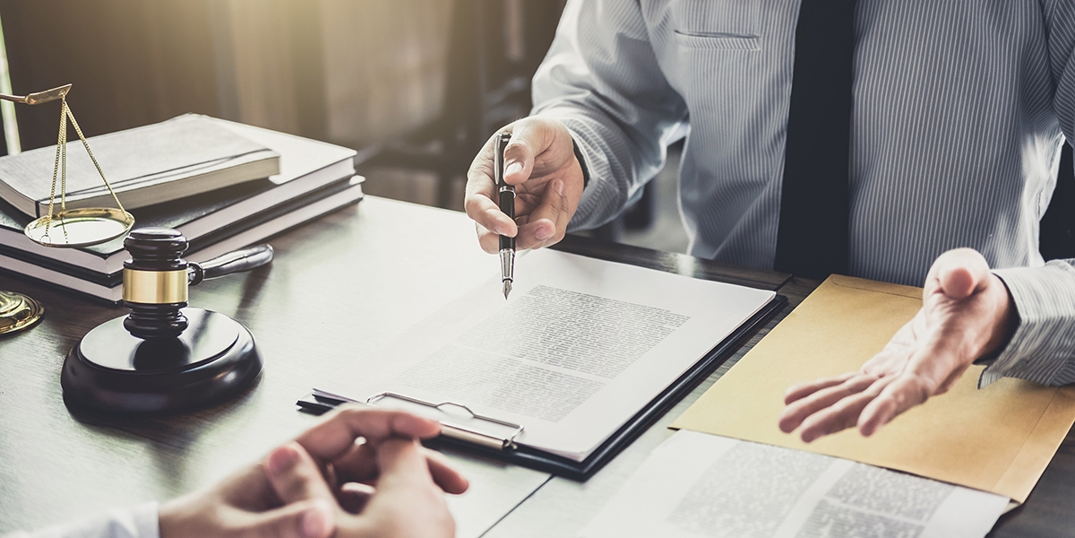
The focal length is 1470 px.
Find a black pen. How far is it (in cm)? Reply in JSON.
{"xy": [505, 208], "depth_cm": 120.6}
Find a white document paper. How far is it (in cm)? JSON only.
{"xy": [554, 350], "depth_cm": 110.4}
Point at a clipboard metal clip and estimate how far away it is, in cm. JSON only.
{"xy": [459, 427], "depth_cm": 100.4}
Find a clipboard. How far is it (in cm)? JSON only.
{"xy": [558, 463], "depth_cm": 97.3}
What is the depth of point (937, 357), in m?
0.943
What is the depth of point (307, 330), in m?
1.177
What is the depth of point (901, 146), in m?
1.335
